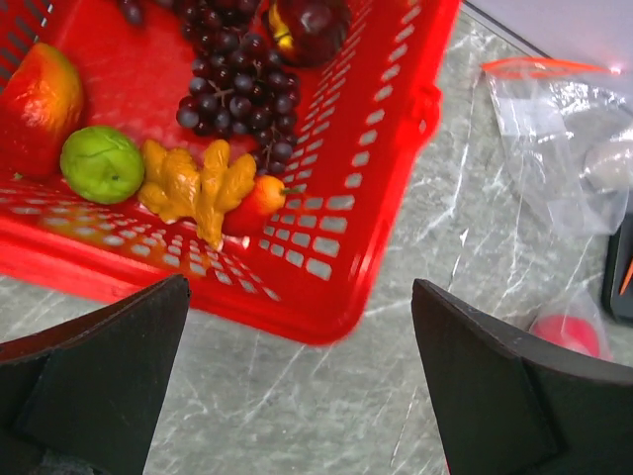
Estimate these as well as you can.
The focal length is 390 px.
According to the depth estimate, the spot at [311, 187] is 12.6 in from the camera.
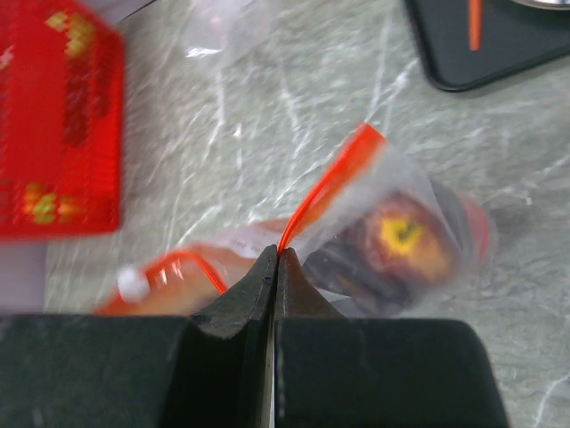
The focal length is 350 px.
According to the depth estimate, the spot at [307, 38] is 18.4 in from the camera.
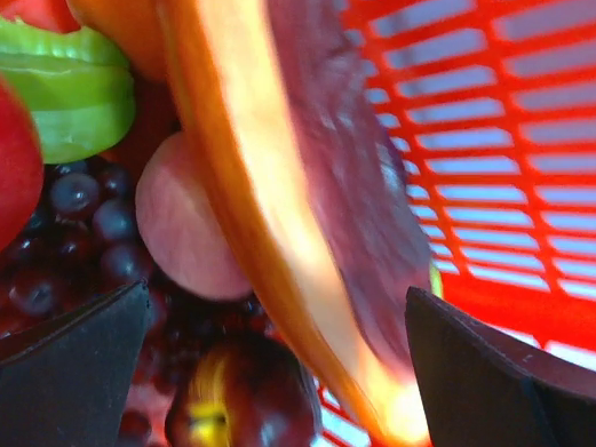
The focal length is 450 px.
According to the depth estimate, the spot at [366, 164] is 6.5 in from the camera.
